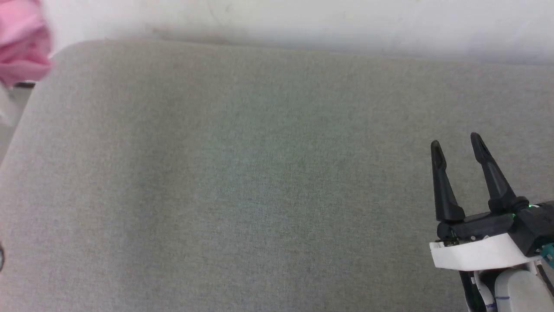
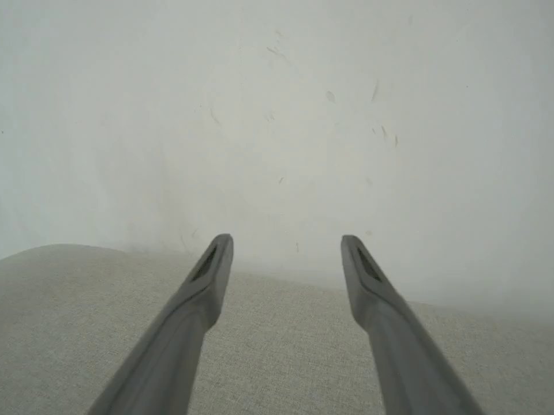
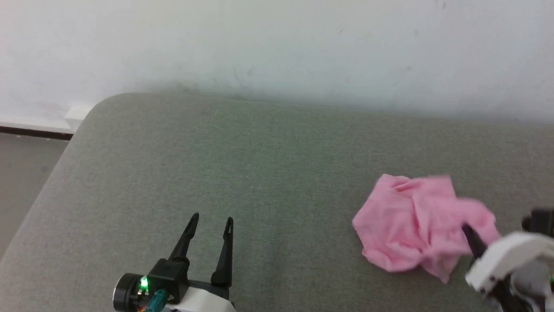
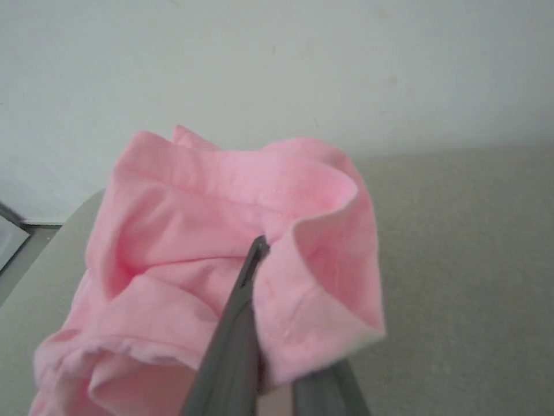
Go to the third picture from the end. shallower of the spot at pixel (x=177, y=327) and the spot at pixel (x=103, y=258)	the spot at pixel (x=177, y=327)
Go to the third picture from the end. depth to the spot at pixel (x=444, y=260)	42.3 centimeters
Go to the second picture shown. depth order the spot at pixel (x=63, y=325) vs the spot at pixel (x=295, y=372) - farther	the spot at pixel (x=63, y=325)
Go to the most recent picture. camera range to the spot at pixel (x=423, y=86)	39.2 centimeters
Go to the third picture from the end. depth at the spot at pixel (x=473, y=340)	27.8 centimeters
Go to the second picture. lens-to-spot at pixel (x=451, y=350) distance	26.5 centimeters
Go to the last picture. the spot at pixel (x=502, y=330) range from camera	16.5 centimeters
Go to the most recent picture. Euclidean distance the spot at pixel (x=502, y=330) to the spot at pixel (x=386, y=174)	17.4 centimeters
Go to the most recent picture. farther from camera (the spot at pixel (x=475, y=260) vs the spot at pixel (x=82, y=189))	the spot at pixel (x=82, y=189)
